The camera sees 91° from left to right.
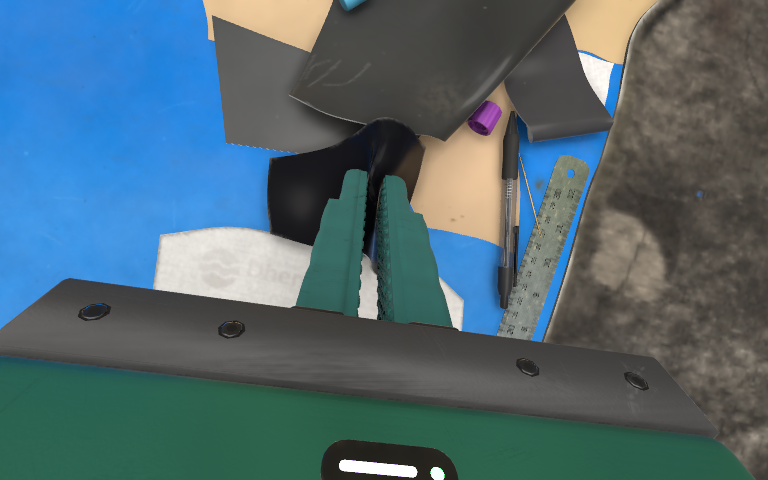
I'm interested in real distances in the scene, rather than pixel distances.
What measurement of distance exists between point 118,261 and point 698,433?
28.2 cm

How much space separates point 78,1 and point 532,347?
311mm

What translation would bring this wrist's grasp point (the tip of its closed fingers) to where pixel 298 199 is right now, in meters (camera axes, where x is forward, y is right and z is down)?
(0.025, -0.046, 0.001)

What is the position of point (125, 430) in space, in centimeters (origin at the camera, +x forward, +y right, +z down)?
(5.0, -3.4, 2.5)

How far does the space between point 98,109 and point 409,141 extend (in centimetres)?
19.3

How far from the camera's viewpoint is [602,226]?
0.869 feet

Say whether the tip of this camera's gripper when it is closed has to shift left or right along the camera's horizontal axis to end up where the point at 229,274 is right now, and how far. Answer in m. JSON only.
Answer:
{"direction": "left", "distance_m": 0.094}

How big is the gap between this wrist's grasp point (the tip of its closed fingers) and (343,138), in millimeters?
60

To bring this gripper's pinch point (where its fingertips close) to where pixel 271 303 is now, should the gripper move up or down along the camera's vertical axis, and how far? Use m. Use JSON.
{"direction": "down", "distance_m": 0.067}

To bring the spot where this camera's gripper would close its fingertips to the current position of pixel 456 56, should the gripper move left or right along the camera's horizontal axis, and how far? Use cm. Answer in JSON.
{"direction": "right", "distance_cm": 5.2}

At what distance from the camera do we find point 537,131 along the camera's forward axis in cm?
24.6

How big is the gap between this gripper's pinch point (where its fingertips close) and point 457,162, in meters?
0.078

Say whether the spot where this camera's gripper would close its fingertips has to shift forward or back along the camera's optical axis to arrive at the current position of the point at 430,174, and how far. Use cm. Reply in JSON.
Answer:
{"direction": "forward", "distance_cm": 4.7}

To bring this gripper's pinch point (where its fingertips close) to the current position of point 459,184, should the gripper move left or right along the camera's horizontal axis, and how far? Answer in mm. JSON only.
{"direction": "right", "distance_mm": 57}

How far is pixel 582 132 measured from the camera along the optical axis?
9.93 inches

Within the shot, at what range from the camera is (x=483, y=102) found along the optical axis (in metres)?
0.242

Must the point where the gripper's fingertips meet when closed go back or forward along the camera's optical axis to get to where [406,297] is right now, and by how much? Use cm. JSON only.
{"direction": "back", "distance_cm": 10.0}

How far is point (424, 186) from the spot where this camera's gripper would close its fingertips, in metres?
0.058

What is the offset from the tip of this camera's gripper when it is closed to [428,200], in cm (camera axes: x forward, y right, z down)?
(4.7, 3.6, -0.1)

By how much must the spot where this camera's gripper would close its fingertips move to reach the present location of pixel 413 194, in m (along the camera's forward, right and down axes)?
(0.046, 0.026, -0.005)
